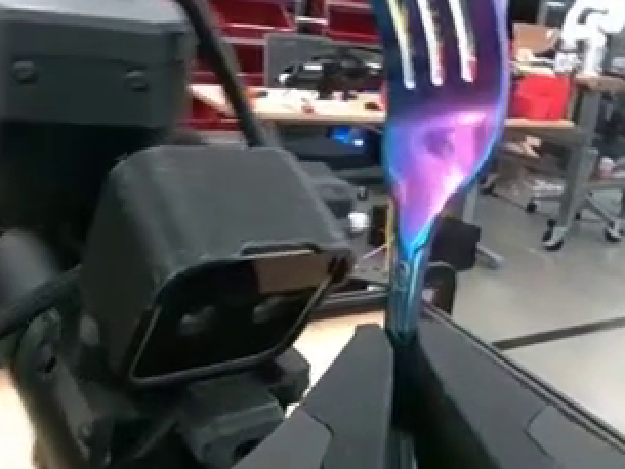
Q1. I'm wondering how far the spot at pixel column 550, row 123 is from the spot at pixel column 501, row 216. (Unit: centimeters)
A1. 114.6 cm

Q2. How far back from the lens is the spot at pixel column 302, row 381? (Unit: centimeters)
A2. 18.8 cm

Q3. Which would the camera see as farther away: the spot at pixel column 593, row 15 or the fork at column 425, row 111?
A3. the spot at pixel column 593, row 15

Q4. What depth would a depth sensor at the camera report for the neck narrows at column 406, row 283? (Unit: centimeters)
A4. 10.4 cm

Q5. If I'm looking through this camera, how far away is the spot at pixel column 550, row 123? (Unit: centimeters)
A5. 315.0 cm

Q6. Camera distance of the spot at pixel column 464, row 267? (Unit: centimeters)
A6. 328.0 cm

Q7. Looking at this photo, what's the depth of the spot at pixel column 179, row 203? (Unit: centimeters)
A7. 14.1 cm

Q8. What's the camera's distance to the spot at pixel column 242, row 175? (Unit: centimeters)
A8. 15.2 cm

